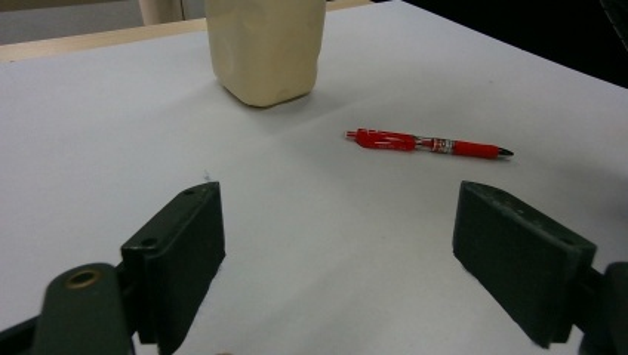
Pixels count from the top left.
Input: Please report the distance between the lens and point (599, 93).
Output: ~417 mm
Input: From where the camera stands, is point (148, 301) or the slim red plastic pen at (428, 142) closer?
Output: point (148, 301)
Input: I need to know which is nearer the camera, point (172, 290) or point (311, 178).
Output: point (172, 290)
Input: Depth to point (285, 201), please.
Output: ~222 mm
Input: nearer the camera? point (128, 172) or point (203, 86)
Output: point (128, 172)
